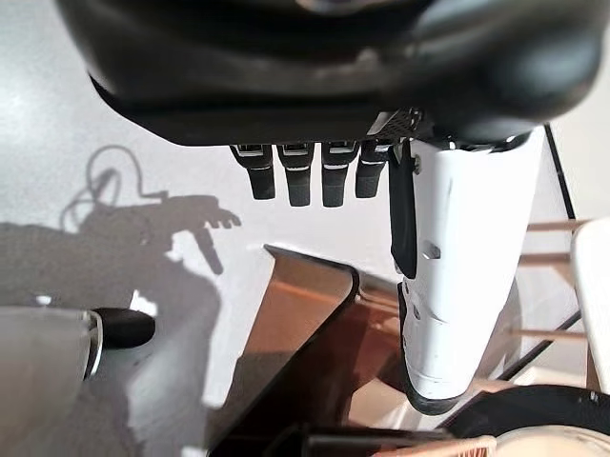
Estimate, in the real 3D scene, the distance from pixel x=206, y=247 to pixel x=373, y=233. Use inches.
14.1 in
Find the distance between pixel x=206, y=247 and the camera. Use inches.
20.8 in from the camera.
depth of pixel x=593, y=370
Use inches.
Depth: 19.7 in.
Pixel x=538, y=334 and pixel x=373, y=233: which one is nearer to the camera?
Going with pixel x=373, y=233.
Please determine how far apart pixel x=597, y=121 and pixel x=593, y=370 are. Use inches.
~43.3 in
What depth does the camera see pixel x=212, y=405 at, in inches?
Pixel x=212, y=405 sits about 20.1 in away.
